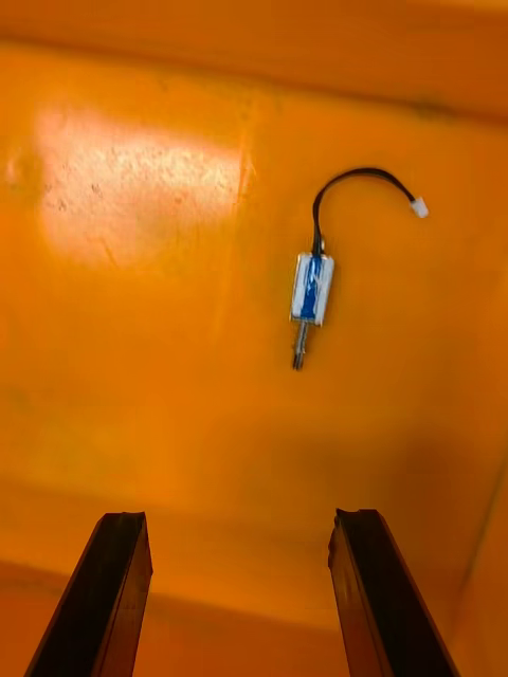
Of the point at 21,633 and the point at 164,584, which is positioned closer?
the point at 21,633

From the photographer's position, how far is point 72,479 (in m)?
0.221

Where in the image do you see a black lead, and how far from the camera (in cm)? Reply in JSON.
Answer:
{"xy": [309, 291], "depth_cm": 18.2}

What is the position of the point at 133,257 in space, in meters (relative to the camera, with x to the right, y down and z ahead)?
(-0.052, -0.034, 0.198)

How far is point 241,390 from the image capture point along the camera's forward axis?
0.675 ft

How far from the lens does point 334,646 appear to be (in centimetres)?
22.0

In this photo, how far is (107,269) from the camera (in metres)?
0.200

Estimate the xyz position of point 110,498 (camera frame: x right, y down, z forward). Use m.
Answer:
(-0.071, 0.091, 0.222)

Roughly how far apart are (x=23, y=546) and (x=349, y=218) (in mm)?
247

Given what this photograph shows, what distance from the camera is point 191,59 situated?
0.569ft

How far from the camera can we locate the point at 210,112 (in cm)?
18.5

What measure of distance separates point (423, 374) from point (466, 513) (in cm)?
7.7

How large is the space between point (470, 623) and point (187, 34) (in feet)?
0.980

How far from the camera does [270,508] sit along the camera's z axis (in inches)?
8.49

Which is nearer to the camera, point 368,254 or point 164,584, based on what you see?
point 368,254

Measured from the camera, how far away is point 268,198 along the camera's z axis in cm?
18.9

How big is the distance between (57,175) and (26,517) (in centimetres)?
18.3

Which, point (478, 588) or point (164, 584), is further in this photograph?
point (164, 584)
